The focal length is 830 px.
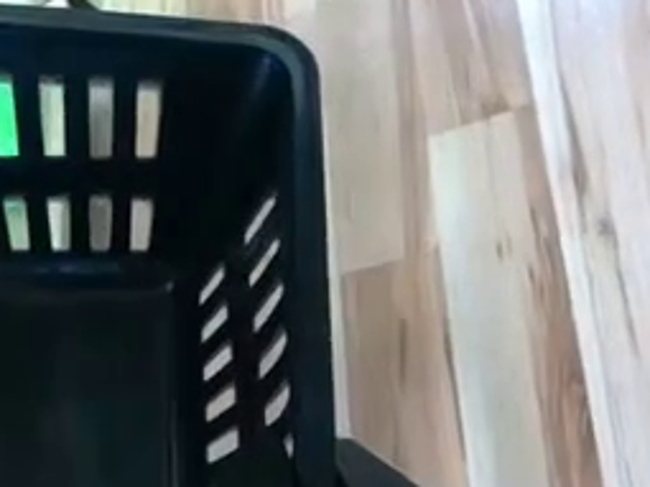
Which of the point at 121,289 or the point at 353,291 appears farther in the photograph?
the point at 353,291

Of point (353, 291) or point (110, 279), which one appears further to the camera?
point (353, 291)

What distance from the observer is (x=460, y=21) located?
1.198ft

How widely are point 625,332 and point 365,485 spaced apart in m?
0.224

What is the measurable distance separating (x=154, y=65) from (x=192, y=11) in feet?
1.101

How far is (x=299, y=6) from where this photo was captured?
16.24 inches

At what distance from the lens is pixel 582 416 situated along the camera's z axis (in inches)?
11.19

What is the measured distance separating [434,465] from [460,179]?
113 mm

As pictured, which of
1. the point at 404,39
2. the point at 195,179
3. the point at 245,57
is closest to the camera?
the point at 245,57

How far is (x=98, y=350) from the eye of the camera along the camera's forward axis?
0.607 ft

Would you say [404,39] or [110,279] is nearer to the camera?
[110,279]

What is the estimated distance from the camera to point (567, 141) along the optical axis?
323 mm

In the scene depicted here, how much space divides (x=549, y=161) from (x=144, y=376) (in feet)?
0.645

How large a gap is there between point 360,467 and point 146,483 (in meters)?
0.098

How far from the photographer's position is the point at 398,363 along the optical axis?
0.322m

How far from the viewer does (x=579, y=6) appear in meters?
0.341

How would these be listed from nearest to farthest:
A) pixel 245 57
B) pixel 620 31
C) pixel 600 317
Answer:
pixel 245 57, pixel 600 317, pixel 620 31

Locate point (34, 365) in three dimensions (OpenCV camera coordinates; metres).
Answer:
(-0.067, 0.028, 0.183)

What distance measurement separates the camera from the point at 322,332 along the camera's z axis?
100 millimetres

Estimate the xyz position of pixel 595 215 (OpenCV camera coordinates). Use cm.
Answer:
(9.5, -0.9, 30.8)

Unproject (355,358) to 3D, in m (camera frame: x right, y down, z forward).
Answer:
(0.012, 0.046, 0.331)

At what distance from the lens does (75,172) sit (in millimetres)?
157

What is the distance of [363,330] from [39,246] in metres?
0.177
